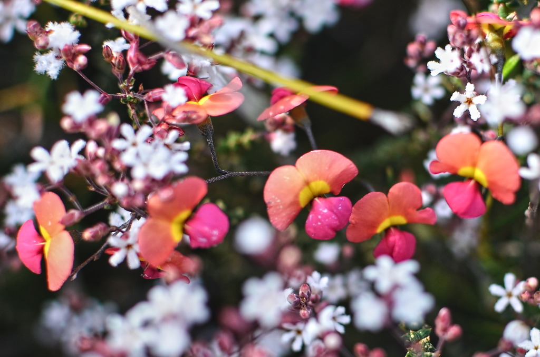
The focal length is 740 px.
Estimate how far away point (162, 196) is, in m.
0.10
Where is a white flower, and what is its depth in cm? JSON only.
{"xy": [56, 159], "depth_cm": 10.9}
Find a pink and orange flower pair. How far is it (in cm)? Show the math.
Location: (47, 241)
Edges: (42, 194), (52, 290)
Apparent size = √((52 - 42)² + (290 - 194)²) = 97 px
Physical size ≈ 1.5 cm
Distance from the camera = focal length · physical size / apparent size = 740 · 1.5 / 97 = 11.4 cm
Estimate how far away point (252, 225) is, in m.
0.17
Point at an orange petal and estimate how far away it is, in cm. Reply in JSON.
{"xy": [283, 196], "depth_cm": 11.2}
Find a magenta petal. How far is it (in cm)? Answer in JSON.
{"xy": [30, 246], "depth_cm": 11.5}
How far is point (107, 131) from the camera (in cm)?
10.6
